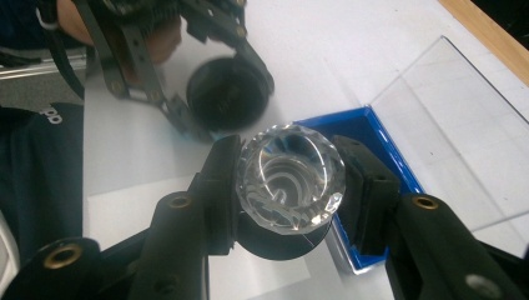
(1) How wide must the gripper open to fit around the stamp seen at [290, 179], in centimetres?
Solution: 3.5 centimetres
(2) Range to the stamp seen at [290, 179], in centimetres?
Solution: 8.9 centimetres
